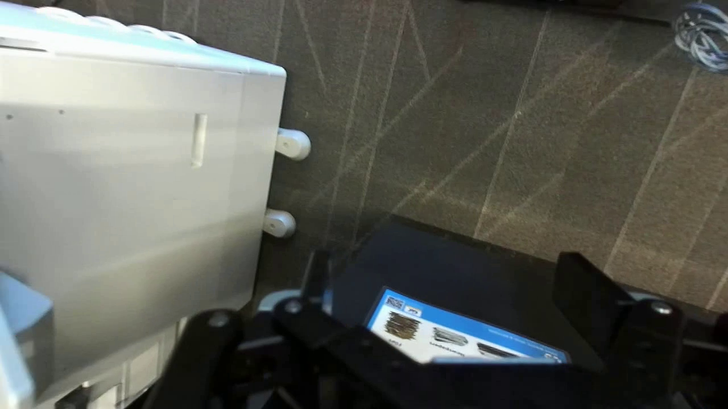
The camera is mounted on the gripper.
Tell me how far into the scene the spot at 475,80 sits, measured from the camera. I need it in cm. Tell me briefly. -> Somewhere near 98.0 centimetres.
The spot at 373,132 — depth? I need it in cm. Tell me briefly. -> Estimated at 108.0 centimetres.
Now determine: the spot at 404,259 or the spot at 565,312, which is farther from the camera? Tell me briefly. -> The spot at 404,259, by depth.
